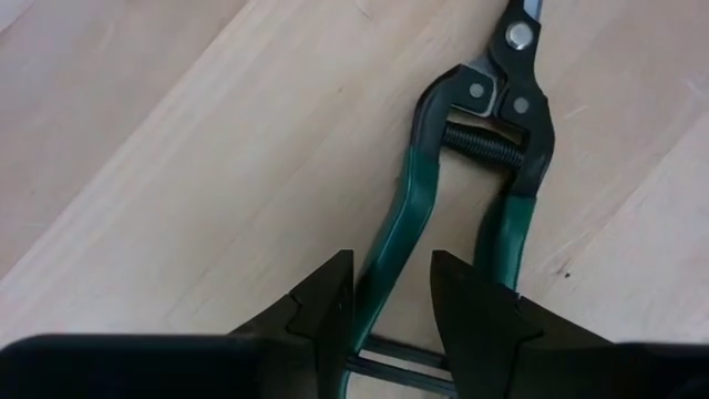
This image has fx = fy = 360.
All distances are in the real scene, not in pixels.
> Next, the distance between the spot at pixel (644, 18) and the spot at pixel (660, 272).
About 89 millimeters.
> Next, the distance between the spot at pixel (75, 150) and the spot at pixel (684, 216).
About 205 millimeters.
> Next, the distance between the spot at pixel (437, 48) and the spot at pixel (242, 109).
About 66 millimeters.
